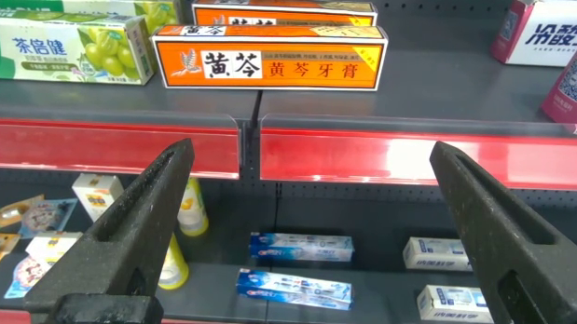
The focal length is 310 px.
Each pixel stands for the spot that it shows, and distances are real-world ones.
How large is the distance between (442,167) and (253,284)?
49.8cm

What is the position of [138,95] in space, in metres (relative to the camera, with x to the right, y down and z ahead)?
(-0.129, -0.057, 0.260)

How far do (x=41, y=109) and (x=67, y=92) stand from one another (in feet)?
0.094

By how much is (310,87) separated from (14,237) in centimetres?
72.9

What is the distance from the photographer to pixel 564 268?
70mm

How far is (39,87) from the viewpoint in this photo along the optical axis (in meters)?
0.265

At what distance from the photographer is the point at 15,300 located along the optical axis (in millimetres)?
529

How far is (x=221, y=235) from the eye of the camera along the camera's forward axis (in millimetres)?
657

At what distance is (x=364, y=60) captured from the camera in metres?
0.255

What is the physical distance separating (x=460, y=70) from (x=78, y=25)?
0.356 meters

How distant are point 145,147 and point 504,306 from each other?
24.4 cm

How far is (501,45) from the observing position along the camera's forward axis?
33.6 cm

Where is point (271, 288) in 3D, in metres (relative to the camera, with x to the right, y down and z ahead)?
(-0.030, 0.230, 0.546)

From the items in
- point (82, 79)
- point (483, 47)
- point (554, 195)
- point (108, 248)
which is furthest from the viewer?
point (554, 195)

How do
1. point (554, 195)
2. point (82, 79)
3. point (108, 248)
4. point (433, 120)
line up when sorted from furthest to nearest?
point (554, 195) → point (82, 79) → point (433, 120) → point (108, 248)

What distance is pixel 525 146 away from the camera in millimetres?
233

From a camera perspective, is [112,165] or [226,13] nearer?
[112,165]

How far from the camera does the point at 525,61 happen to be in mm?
322

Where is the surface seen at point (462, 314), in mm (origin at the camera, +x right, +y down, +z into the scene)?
(288, 252, 492)

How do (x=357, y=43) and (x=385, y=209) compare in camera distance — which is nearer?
(x=357, y=43)

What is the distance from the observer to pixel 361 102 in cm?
25.9

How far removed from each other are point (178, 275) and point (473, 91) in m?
0.531

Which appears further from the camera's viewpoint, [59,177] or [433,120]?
[59,177]
